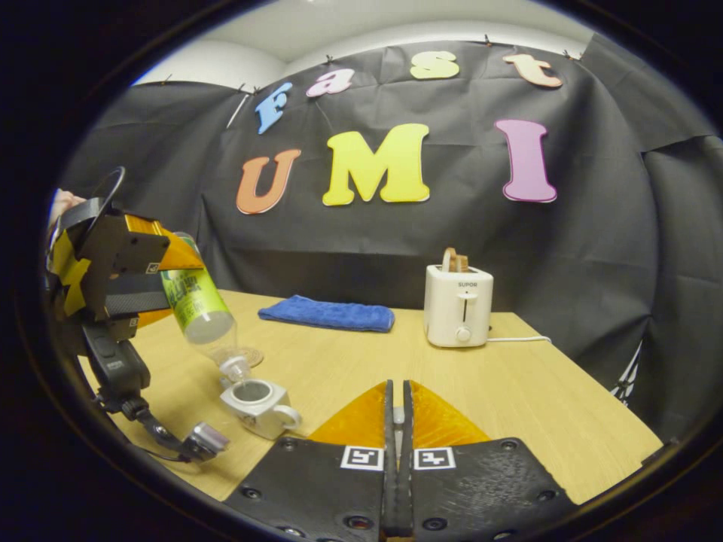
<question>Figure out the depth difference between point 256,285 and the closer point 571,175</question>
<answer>By about 48.1 cm.</answer>
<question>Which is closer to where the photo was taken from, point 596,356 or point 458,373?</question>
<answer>That would be point 458,373.</answer>
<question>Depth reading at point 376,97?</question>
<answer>It's 66.6 cm away.</answer>
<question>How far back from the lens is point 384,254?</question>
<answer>Maybe 69.3 cm.</answer>
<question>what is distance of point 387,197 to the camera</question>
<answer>It's roughly 68.1 cm from the lens.</answer>
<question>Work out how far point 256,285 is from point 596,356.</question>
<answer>Just about 125.9 cm.</answer>
